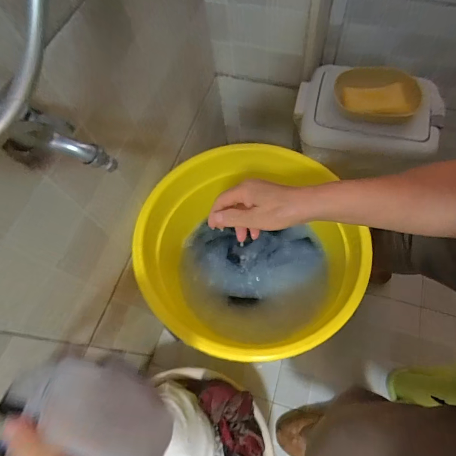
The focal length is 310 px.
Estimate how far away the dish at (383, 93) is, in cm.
55.2
